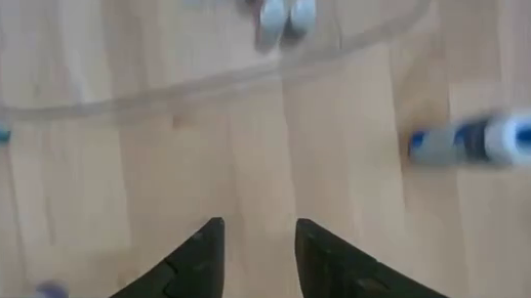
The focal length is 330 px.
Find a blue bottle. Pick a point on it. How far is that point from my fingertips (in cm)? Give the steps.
Where the fingertips would meet: at (264, 241), depth ≈ 10.9 cm
Blue bottle: at (477, 142), depth ≈ 19.9 cm
Forward = object depth - fingertip depth = 19.9 - 10.9 = 9.0 cm
Right of the fingertips ≈ 13.7 cm
Down from the fingertips ≈ -4.4 cm
Distance = √(forward² + right² + down²) = √(9.0² + 13.7² + (-4.4)²) = 17.0 cm
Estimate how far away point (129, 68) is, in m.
0.27
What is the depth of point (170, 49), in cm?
27.0
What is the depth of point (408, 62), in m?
0.27
